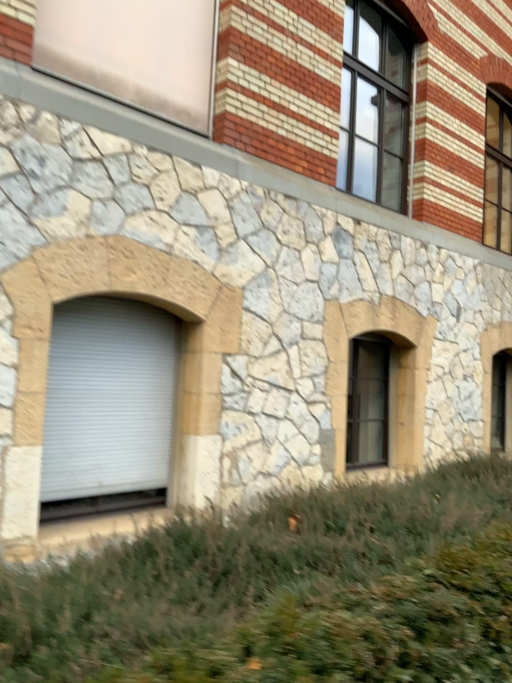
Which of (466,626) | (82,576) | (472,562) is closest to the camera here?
(466,626)

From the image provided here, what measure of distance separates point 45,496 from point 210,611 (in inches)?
87.6

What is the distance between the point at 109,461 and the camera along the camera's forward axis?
15.0 ft

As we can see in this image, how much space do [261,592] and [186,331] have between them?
8.94 ft

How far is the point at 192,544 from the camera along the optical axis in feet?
10.2

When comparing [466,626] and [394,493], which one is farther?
[394,493]

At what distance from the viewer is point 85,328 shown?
4.45 m

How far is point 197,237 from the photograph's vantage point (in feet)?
15.7

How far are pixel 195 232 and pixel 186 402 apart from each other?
1.45 metres

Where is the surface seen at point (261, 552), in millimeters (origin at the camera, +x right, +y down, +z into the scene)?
(33, 1145, 2994)

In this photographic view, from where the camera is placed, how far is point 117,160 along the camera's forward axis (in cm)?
426

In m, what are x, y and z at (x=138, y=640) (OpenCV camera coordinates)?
(-0.44, 1.17, 2.18)

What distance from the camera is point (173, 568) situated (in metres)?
2.91

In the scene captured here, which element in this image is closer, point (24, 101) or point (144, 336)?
point (24, 101)

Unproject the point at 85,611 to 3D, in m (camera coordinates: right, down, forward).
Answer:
(-0.70, 1.14, 2.34)

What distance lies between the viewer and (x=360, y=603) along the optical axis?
56.2 inches

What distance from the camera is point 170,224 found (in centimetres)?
459

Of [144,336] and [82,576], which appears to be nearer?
[82,576]

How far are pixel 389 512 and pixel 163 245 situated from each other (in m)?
2.59

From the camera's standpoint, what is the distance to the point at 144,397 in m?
4.84

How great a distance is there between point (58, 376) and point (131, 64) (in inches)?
101

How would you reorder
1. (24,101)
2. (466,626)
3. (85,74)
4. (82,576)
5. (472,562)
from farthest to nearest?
(85,74), (24,101), (82,576), (472,562), (466,626)

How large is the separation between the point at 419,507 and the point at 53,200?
3189 millimetres
